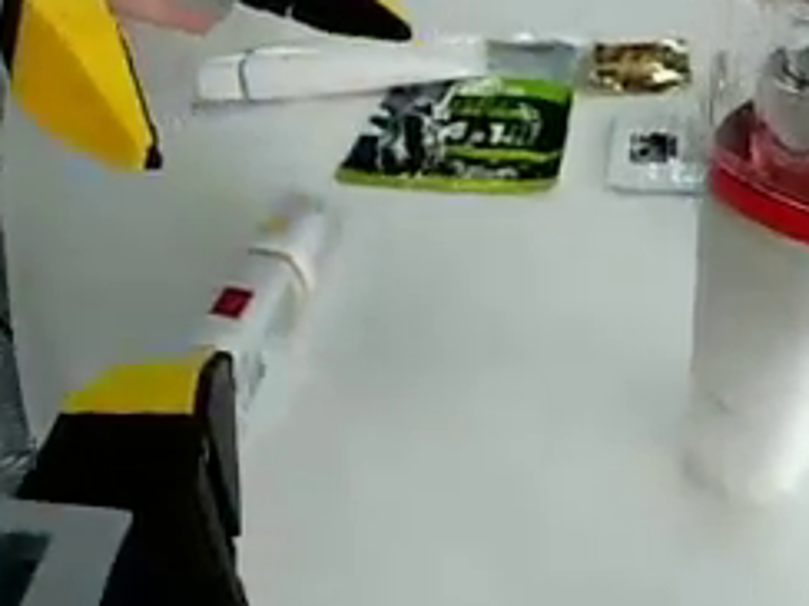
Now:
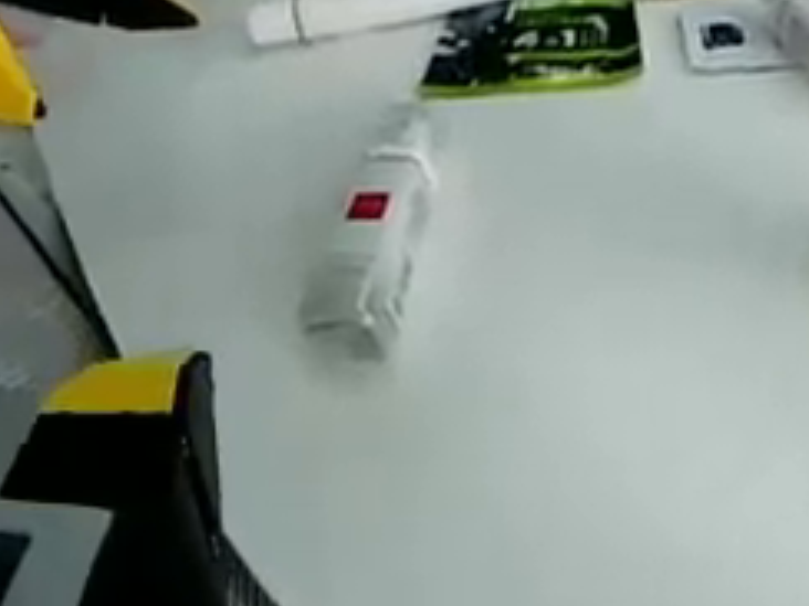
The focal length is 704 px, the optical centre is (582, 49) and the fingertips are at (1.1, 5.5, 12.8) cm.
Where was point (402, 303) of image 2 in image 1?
[247, 412]
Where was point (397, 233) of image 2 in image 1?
[252, 336]
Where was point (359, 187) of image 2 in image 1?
[231, 280]
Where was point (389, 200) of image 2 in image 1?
[251, 300]
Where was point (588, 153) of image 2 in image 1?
[479, 274]
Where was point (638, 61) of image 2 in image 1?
[556, 169]
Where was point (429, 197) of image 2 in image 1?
[301, 300]
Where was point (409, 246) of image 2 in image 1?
[265, 350]
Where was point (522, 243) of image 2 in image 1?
[382, 367]
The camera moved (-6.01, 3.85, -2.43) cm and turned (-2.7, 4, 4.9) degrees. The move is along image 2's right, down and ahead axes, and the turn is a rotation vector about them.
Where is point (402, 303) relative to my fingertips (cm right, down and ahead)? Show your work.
In image 1: (247, 412)
Lens distortion: too large to triangulate
Estimated depth ≈ 23.5 cm
Right of the camera ≈ -6.4 cm
Down from the camera ≈ 9.1 cm
From the fingertips = (right, down, depth) - fingertips = (-6.4, 9.1, 23.5) - (1.1, 5.5, 12.8) = (-7.5, 3.6, 10.7) cm
Would closing now pinch that exact spot? no
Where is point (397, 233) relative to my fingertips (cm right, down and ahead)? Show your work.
In image 1: (252, 336)
Lens distortion: too large to triangulate
Estimated depth ≈ 24.2 cm
Right of the camera ≈ -6.7 cm
Down from the camera ≈ 6.6 cm
From the fingertips = (right, down, depth) - fingertips = (-6.7, 6.6, 24.2) - (1.1, 5.5, 12.8) = (-7.8, 1.1, 11.4) cm
Would closing now pinch that exact spot? no
